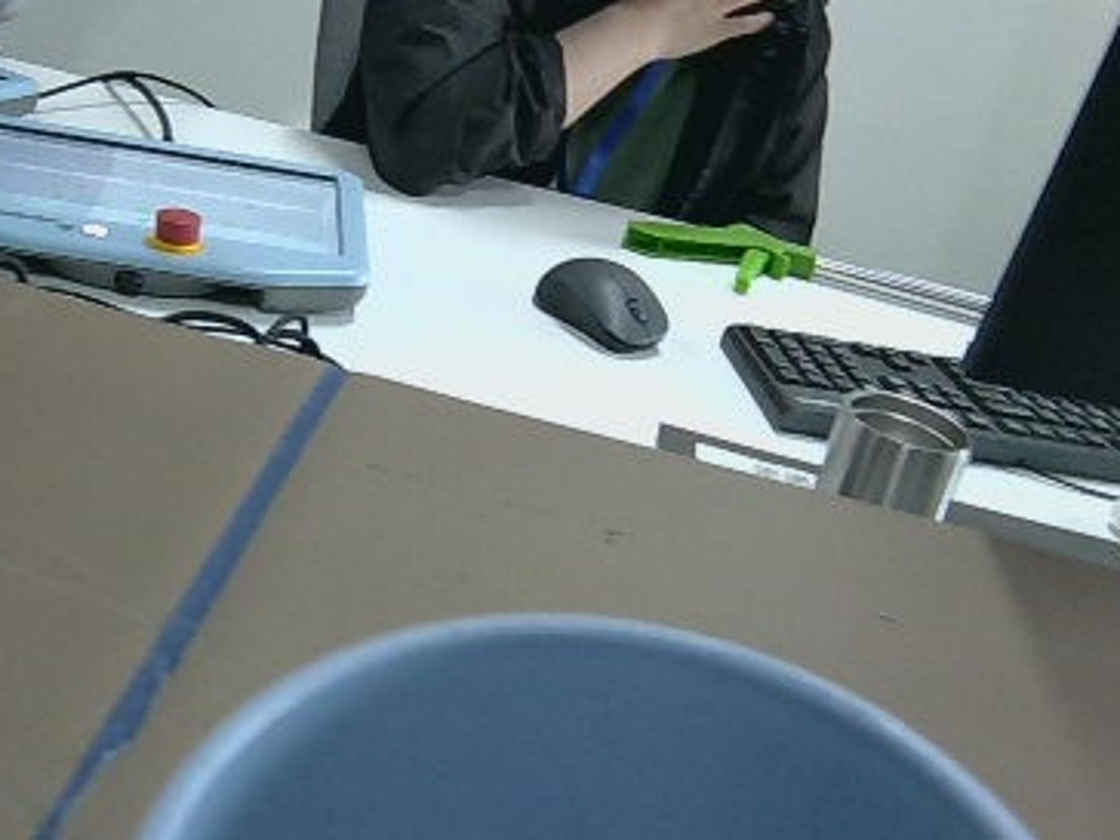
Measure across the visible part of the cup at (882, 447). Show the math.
Physical size: about 5.6 cm
Opposite edges: (829, 434), (960, 467)
Size in the image = sqrt((960 - 829)^2 + (467 - 434)^2) = 135 px
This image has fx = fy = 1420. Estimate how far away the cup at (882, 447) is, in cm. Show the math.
Depth = focal length * physical size / size in the image = 1420 * 5.6 / 135 = 58.9 cm
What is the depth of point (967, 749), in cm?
44.6
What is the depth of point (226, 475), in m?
0.507
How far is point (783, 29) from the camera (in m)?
1.295
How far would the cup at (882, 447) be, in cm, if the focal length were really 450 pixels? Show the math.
Depth = focal length * physical size / size in the image = 450 * 5.6 / 135 = 18.7 cm
